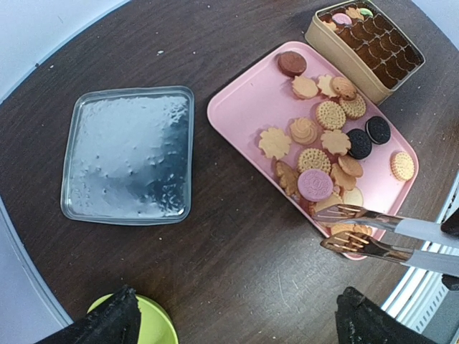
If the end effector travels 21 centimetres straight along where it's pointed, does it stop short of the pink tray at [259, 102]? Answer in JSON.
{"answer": true}
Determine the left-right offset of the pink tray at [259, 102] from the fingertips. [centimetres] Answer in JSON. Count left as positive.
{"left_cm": -2.9}
